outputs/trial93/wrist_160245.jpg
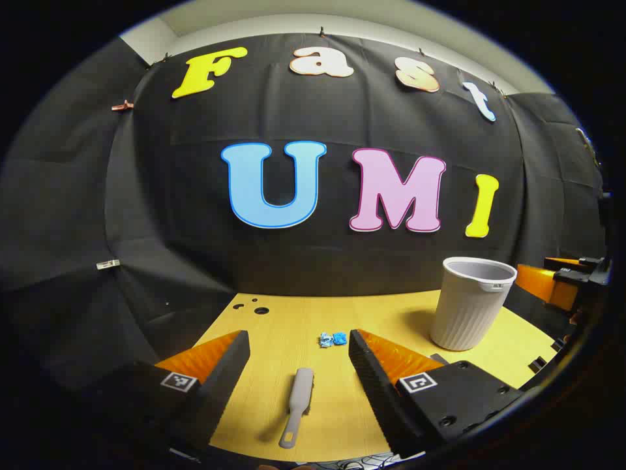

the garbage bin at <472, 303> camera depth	34 cm.
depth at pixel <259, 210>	63 cm.
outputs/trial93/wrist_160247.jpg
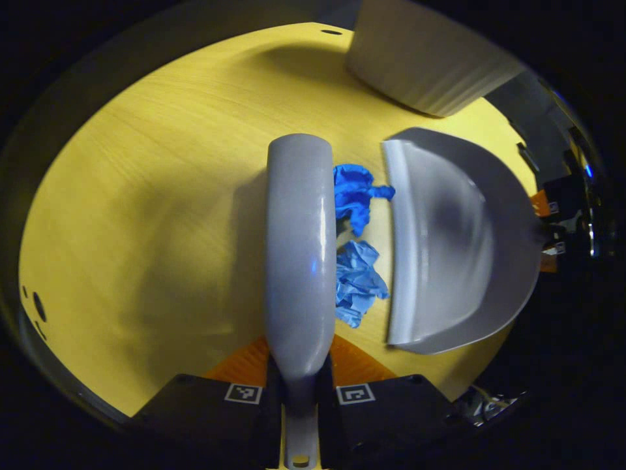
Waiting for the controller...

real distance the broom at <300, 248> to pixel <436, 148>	22 cm.
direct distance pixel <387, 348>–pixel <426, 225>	15 cm.
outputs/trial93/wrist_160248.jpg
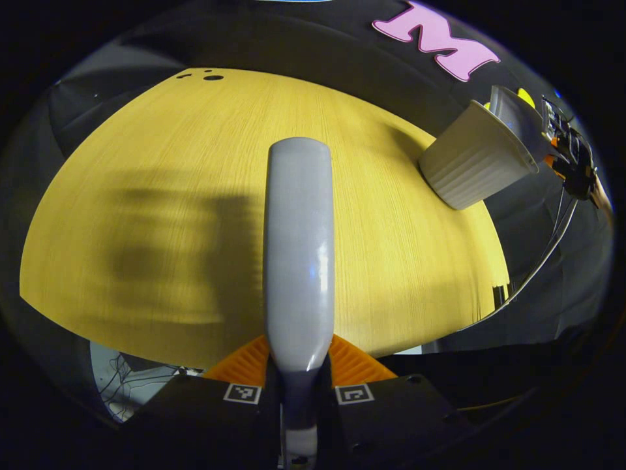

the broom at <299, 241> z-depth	10 cm.
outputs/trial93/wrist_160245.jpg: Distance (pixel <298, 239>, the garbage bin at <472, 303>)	55 cm.
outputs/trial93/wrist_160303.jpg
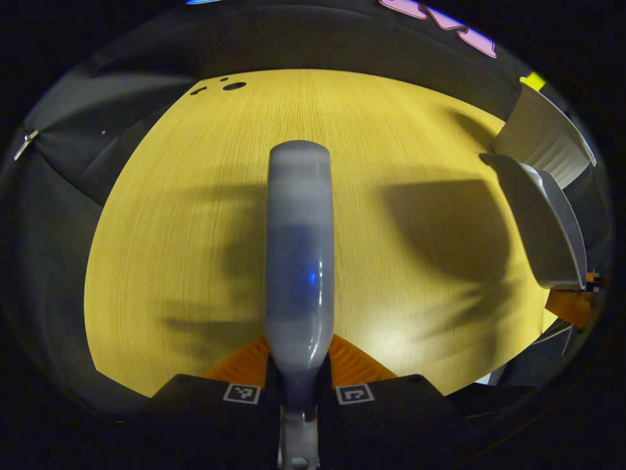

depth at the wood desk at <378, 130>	24 cm.
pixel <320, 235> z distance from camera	11 cm.
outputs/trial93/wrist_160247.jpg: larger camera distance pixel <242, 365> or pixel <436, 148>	Pixel <436, 148>.
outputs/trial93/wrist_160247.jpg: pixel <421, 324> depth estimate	18 cm.
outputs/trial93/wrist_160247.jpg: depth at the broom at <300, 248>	9 cm.
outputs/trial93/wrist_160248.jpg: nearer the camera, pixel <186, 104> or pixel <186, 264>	Pixel <186, 264>.
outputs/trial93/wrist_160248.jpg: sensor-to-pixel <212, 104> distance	25 cm.
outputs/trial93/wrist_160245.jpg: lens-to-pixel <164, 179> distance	58 cm.
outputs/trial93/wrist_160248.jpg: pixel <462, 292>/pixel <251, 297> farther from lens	Pixel <462, 292>.
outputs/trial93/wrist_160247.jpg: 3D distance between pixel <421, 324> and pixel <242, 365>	18 cm.
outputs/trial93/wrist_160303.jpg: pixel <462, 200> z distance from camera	21 cm.
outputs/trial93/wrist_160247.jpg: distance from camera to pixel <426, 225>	19 cm.
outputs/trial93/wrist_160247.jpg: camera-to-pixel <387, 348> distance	17 cm.
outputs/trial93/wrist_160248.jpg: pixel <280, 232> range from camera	10 cm.
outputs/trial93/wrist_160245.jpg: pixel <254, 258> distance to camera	70 cm.
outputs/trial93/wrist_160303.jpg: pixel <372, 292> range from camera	17 cm.
